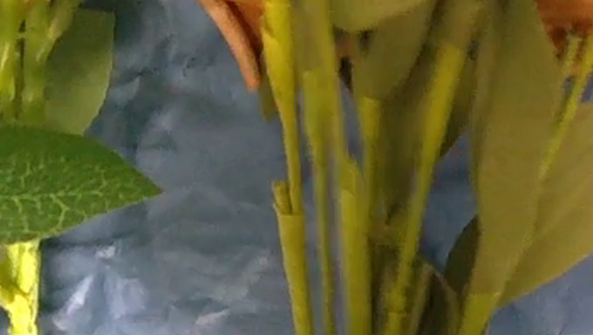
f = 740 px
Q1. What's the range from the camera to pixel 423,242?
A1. 0.136 m or so.

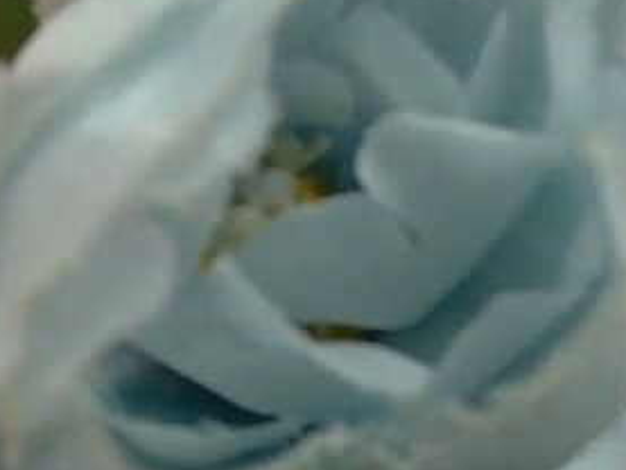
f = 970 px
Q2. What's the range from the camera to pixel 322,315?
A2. 0.065 m or so.

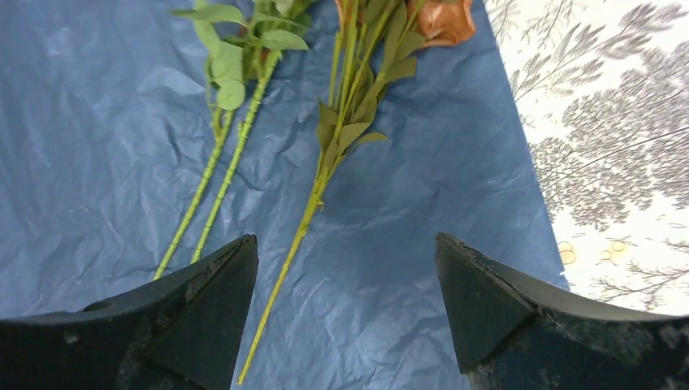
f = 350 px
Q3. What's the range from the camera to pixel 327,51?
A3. 0.260 m or so.

